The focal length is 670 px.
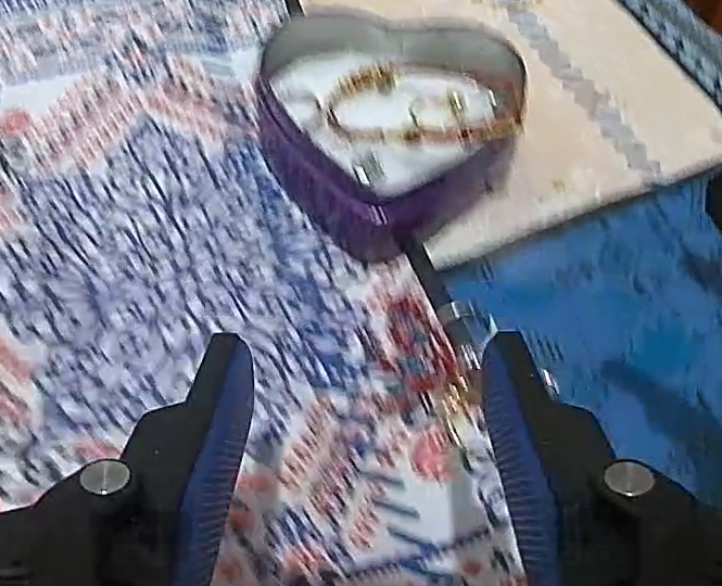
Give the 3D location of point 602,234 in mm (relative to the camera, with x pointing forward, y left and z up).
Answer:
(233, -88, 19)

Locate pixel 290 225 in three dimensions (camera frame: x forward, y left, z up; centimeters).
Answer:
(22.8, 2.4, 2.3)

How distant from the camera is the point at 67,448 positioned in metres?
0.158

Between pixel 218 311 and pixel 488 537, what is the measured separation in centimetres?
10.4

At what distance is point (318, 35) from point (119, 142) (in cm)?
8.8

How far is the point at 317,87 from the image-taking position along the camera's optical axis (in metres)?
0.240

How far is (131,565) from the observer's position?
7.2cm

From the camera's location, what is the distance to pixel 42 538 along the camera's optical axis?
0.227 feet

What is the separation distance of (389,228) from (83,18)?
0.557ft

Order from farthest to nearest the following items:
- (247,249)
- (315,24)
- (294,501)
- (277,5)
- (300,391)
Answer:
(277,5) > (315,24) > (247,249) > (300,391) > (294,501)

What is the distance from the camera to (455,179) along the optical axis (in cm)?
21.5

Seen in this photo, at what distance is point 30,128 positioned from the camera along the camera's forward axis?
0.228 metres

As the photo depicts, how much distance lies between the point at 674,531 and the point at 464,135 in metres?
0.163

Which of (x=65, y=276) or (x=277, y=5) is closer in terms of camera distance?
(x=65, y=276)

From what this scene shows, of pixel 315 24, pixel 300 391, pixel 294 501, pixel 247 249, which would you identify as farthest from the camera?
pixel 315 24

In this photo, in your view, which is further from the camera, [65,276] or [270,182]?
[270,182]

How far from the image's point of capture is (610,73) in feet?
0.917

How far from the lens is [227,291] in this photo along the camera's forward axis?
0.209m

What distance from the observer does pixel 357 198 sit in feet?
0.668

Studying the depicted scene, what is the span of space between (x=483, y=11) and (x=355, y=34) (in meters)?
0.084

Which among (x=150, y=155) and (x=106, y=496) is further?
(x=150, y=155)

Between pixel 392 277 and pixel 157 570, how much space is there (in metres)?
0.161

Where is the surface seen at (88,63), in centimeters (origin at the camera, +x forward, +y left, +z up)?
(24.7, 11.3, 9.1)
